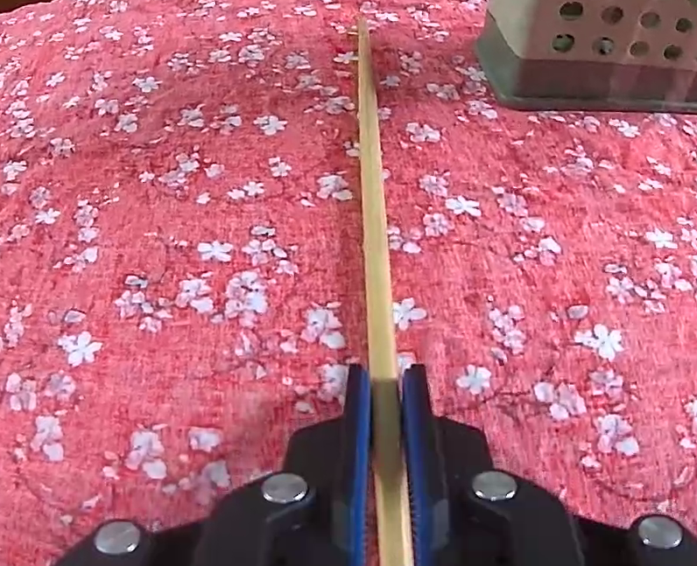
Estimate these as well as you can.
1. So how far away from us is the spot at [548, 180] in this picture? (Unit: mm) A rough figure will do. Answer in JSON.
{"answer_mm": 174}
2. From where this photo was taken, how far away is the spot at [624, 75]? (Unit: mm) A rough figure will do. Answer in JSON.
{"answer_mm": 188}
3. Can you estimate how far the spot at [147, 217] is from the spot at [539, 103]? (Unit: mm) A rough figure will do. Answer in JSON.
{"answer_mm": 154}
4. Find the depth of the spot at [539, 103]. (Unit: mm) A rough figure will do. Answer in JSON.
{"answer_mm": 197}
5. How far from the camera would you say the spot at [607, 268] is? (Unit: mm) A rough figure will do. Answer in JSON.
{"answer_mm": 151}
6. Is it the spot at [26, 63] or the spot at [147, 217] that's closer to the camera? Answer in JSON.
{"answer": "spot at [147, 217]"}
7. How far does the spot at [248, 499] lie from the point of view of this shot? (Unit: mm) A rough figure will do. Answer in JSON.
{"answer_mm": 77}
